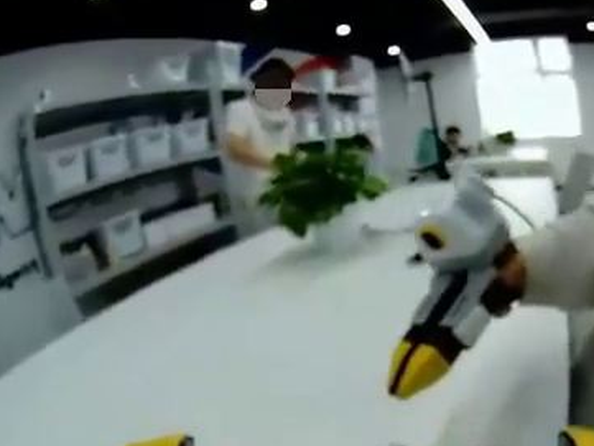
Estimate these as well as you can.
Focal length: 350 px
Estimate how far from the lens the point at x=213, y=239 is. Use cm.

Approximately 316.0 centimetres.

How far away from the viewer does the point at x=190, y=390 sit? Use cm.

46.8 centimetres, roughly.

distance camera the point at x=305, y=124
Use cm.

That's 367.8 centimetres.

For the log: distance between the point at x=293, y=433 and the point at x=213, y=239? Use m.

About 2.926 metres apart.

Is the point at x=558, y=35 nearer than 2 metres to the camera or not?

Nope.

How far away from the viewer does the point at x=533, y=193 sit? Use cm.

I'd say 121.3 centimetres.

